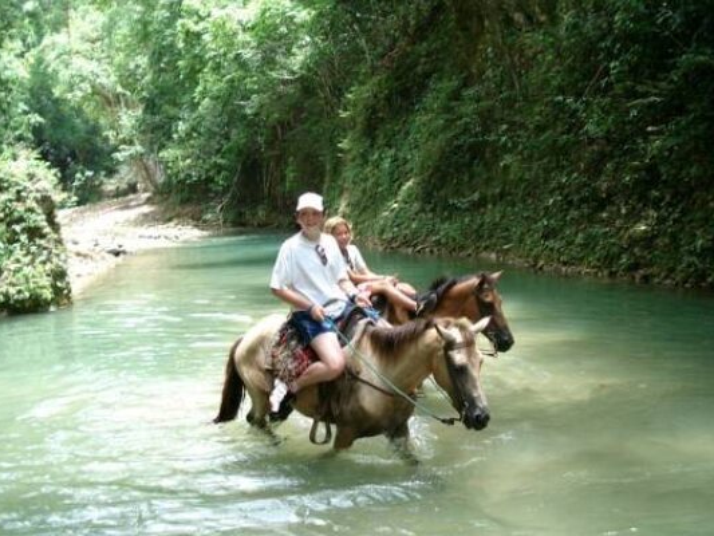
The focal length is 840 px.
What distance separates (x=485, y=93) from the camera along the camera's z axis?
79.6 feet

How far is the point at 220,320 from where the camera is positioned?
15.0 metres

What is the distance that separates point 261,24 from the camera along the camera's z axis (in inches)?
1290

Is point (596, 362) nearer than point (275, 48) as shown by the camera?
Yes

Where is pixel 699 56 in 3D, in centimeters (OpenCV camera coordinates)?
(600, -369, 1468)

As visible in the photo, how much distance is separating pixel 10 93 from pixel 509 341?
27055 millimetres

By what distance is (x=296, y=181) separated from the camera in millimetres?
39558

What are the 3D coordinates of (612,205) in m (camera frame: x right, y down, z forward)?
(5.58, -1.36, 18.31)

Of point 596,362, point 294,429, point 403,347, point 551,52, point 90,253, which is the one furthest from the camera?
point 90,253

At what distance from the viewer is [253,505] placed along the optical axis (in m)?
6.12

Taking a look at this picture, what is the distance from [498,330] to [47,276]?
11612mm

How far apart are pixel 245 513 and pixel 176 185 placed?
141ft

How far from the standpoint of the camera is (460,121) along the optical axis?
24.8m

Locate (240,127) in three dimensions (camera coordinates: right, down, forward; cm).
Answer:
(-563, -677, 4095)

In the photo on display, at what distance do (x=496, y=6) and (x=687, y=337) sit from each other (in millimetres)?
14569

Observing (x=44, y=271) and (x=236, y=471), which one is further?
(x=44, y=271)

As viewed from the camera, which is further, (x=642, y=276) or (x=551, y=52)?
(x=551, y=52)

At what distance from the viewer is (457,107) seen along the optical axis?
82.3 feet

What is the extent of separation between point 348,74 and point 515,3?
1264 cm

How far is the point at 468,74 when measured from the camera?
25.7 m

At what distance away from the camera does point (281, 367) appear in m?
7.04

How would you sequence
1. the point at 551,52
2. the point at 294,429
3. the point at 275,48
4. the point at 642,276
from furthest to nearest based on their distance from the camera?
1. the point at 275,48
2. the point at 551,52
3. the point at 642,276
4. the point at 294,429

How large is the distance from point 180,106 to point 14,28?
55.9 ft
